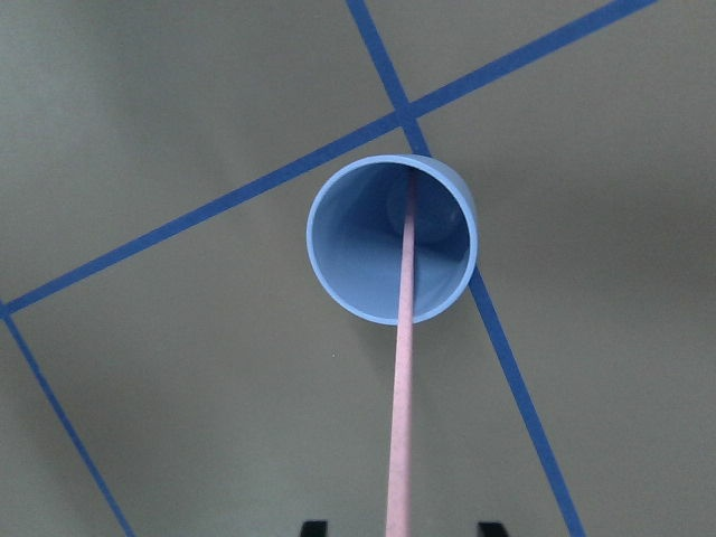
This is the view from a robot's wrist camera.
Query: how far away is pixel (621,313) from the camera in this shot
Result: about 0.316 m
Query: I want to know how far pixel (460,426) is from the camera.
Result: about 0.368 m
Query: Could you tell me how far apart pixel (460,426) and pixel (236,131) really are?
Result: about 0.259 m
